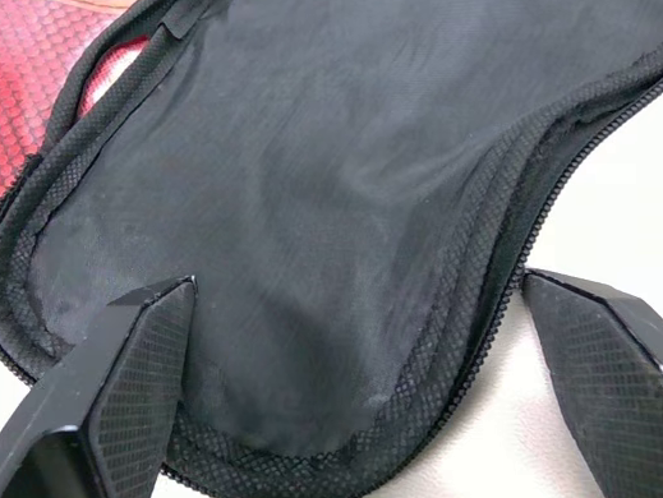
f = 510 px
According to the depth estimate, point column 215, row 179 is 120 mm from the camera.
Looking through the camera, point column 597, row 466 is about 79 mm away.
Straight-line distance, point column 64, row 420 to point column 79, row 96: 110 mm.
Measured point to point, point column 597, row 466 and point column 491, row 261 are 38 mm apart.
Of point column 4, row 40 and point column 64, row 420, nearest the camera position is point column 64, row 420.
